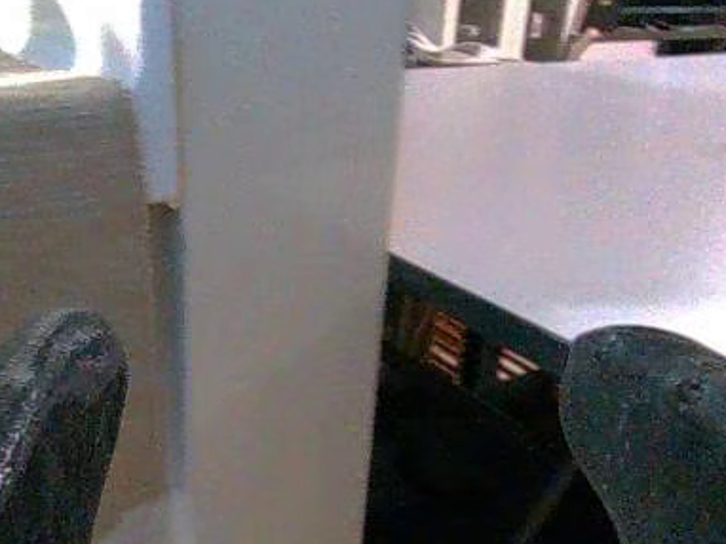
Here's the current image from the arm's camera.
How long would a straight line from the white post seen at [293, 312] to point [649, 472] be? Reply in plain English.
The 3D distance between the white post seen at [293, 312] and point [649, 472] comes to 23.3 centimetres.
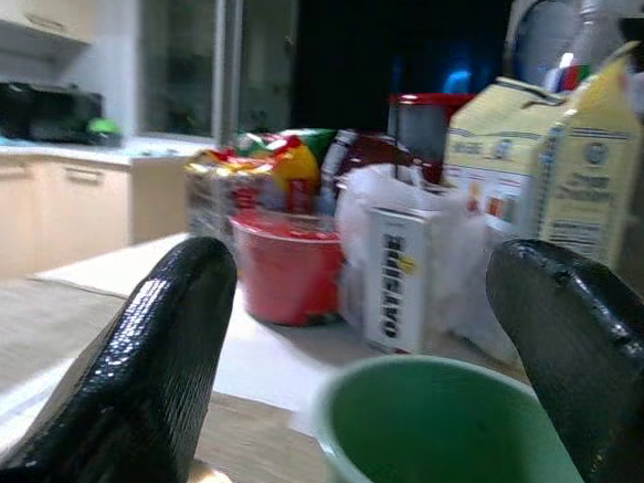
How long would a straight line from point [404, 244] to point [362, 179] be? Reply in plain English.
The 3D distance between point [404, 244] and point [362, 179] comes to 5.9 centimetres.
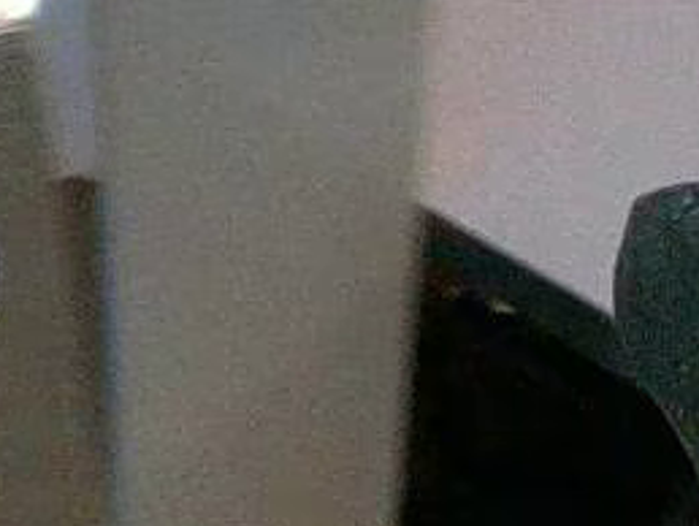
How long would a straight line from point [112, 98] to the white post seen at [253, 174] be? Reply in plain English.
The 3D distance between point [112, 98] and the white post seen at [253, 174] comes to 4.7 centimetres.
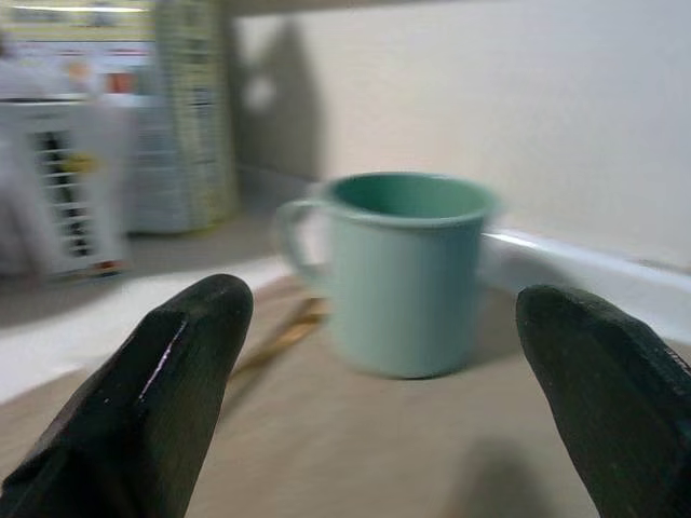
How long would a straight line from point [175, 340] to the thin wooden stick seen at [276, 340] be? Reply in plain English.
The 3D distance between point [175, 340] and the thin wooden stick seen at [276, 340] comes to 17.0 centimetres.
